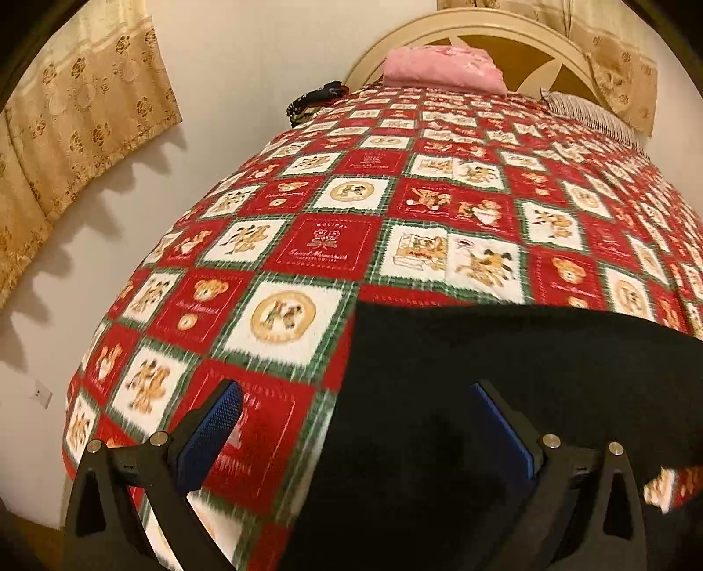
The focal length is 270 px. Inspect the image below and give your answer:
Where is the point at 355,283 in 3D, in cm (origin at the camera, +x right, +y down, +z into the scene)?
(0.2, -1.6, 22.5)

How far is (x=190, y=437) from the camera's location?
69 mm

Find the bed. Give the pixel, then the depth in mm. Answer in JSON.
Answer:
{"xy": [334, 246], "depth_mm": 258}

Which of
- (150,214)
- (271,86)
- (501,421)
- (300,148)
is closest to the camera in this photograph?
(501,421)

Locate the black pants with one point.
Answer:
(505,395)

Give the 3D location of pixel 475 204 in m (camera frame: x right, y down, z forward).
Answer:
(0.143, -0.116, 0.282)

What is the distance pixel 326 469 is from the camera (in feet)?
0.453

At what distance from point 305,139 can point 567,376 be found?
0.598m

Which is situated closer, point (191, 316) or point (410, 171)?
point (191, 316)

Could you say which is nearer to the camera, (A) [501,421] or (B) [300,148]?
(A) [501,421]

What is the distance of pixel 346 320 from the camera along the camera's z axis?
0.203 meters

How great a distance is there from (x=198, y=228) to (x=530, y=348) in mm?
414

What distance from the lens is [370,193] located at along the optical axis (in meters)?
0.313

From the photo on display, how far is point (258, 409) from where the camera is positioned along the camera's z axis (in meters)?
0.165

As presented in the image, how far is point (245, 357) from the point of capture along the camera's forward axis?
0.626 ft

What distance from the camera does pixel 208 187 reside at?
1.137m

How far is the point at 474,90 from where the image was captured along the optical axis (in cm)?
79.2

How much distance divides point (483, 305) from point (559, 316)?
7.2 centimetres

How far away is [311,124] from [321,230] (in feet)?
1.795
